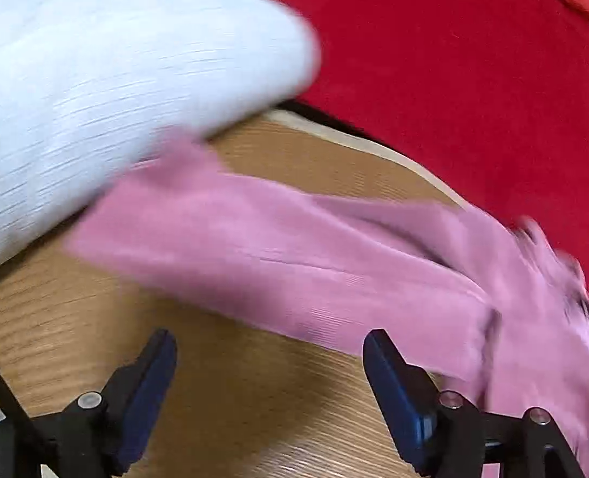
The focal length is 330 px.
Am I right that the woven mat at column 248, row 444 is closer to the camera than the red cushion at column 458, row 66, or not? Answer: Yes.
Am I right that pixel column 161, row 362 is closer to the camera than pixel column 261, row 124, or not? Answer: Yes.
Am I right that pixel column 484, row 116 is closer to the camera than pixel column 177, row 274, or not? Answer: No.
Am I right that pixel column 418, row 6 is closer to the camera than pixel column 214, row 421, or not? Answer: No.
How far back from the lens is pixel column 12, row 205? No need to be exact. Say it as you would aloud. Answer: One hundred forty-one millimetres.
